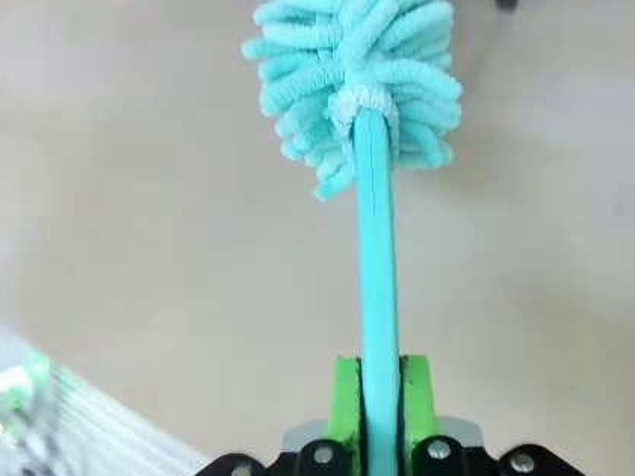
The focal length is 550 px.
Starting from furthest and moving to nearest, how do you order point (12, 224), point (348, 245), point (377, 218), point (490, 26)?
point (12, 224) > point (348, 245) > point (490, 26) > point (377, 218)

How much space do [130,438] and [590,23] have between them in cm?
68.0

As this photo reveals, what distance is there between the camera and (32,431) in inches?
27.54

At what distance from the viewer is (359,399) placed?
0.126m

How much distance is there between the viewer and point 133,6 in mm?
424

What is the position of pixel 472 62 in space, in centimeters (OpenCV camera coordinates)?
(9.7, -11.0, 32.2)

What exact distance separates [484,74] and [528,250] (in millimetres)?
113

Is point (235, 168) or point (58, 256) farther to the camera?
point (58, 256)

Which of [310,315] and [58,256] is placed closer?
[310,315]

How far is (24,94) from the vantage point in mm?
489

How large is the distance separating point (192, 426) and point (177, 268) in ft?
0.447

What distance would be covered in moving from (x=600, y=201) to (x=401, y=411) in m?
0.236

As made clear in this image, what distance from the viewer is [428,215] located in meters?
0.343

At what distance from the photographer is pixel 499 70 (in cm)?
31.5

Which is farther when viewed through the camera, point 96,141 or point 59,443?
point 59,443

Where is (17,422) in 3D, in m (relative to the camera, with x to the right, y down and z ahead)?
(-0.443, 0.270, 0.688)

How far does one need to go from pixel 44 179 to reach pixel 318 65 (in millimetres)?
425

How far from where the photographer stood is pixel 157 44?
1.365ft

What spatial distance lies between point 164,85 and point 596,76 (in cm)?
31.9

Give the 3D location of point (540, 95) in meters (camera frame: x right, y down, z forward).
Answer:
(0.136, -0.087, 0.307)

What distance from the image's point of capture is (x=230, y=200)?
0.399m

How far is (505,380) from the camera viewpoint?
332 millimetres

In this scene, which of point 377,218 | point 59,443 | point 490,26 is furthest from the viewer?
point 59,443
